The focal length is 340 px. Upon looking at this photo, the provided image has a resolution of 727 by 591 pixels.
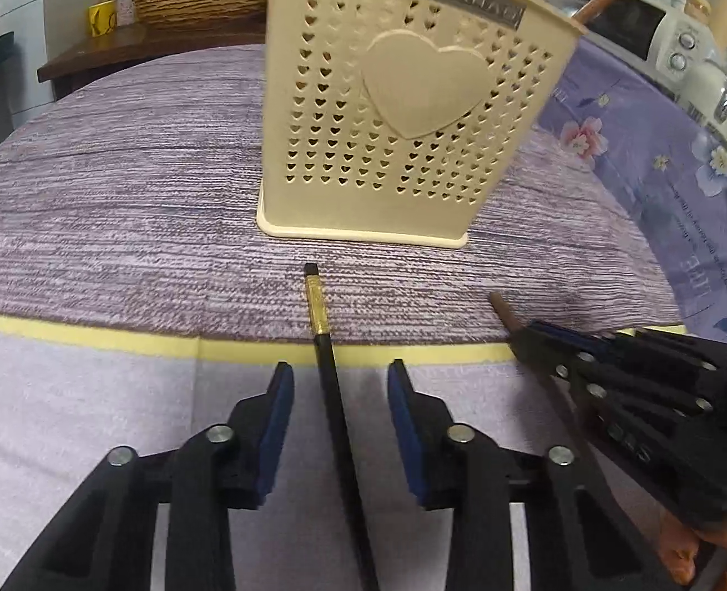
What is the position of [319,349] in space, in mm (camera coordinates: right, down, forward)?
(-19, 24, 147)

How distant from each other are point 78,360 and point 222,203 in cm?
12.4

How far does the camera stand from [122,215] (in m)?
0.164

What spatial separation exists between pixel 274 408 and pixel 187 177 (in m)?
0.179

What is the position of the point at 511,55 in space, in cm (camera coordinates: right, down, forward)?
(6.7, -10.3, 11.1)

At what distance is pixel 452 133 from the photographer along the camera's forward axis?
0.145 m

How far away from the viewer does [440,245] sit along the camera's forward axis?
207mm

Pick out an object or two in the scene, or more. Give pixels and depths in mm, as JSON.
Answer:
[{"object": "striped tablecloth", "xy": [117, 221], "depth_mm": 161}, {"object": "cream heart-pierced utensil holder", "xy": [395, 105], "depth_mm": 128}, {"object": "black gold-banded chopstick", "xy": [326, 354], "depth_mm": 146}]

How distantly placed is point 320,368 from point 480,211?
0.178 m

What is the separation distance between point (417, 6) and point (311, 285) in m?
0.133

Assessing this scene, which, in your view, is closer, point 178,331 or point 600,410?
point 600,410

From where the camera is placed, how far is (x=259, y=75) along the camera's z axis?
1.095 ft

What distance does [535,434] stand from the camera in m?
0.146

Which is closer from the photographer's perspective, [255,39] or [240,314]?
[240,314]

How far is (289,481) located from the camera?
113 mm

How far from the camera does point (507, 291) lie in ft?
0.661

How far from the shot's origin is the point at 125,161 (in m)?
0.195

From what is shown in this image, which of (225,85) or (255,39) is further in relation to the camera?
(255,39)
